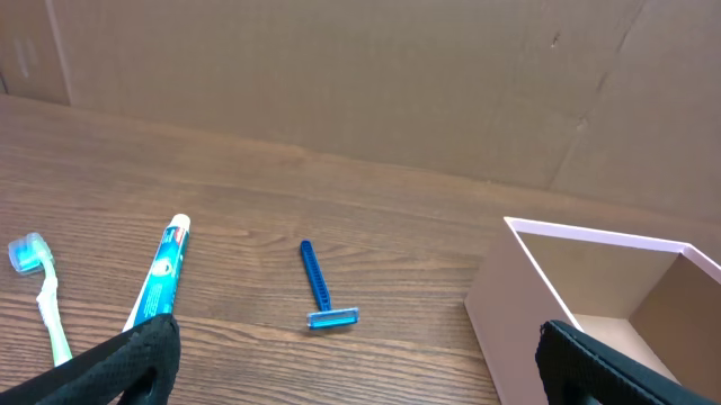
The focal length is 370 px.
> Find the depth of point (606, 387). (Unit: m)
About 0.069 m
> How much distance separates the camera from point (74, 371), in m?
About 0.064 m
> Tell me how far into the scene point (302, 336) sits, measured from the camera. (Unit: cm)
About 29.3 cm
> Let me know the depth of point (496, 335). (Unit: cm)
About 29.6 cm
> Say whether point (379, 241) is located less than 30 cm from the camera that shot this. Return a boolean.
False
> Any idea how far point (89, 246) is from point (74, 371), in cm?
About 33.4 cm
